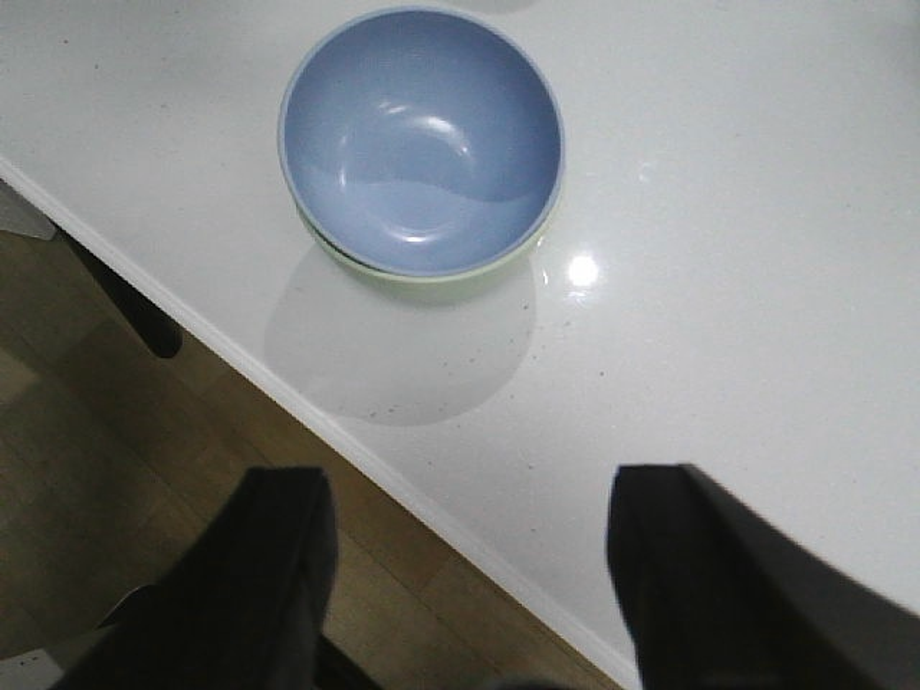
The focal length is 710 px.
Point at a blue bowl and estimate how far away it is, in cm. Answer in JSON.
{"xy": [420, 130], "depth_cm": 39.1}
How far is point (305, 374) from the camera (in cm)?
35.8
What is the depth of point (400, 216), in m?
0.391
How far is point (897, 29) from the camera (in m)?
0.468
